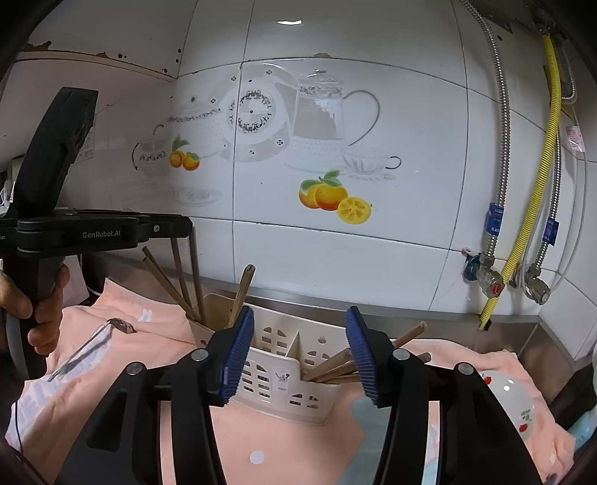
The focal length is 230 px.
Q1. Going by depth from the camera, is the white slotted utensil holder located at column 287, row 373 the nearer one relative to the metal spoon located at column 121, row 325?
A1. Yes.

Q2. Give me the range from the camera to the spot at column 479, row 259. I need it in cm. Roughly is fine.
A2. 27cm.

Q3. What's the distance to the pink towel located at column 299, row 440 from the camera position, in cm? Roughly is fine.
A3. 23cm.

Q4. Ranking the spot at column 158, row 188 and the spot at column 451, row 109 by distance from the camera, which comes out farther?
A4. The spot at column 158, row 188.

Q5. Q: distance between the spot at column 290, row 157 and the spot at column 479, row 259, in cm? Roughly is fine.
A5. 32cm.

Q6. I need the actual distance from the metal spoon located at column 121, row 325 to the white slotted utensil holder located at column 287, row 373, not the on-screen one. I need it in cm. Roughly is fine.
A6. 35cm.

